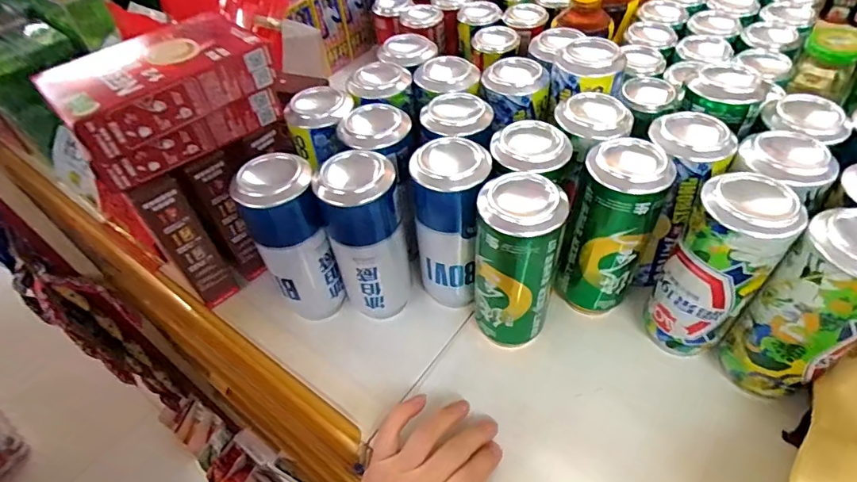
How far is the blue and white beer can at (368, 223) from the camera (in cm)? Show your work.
Opposite edges: (344, 150), (396, 314)
Physical span ≈ 15.4 cm
Span in the image = √((396 − 344)² + (314 − 150)²) = 172 px
Focal length ≈ 480 px
Depth = focal length × physical span / span in the image = 480 × 15.4 / 172 = 43.0 cm
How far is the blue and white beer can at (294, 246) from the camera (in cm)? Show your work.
Opposite edges: (258, 156), (332, 315)
Physical span ≈ 15.4 cm
Span in the image = √((332 − 258)² + (315 − 156)²) = 175 px
Depth = focal length × physical span / span in the image = 480 × 15.4 / 175 = 42.2 cm
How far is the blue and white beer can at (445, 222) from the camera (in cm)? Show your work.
Opposite edges: (458, 136), (434, 299)
Physical span ≈ 14.7 cm
Span in the image = √((458 − 434)² + (299 − 136)²) = 165 px
Depth = focal length × physical span / span in the image = 480 × 14.7 / 165 = 42.8 cm
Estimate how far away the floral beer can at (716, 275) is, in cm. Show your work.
Opposite edges: (777, 180), (653, 342)
Physical span ≈ 16.1 cm
Span in the image = √((777 − 653)² + (342 − 180)²) = 204 px
Depth = focal length × physical span / span in the image = 480 × 16.1 / 204 = 37.9 cm
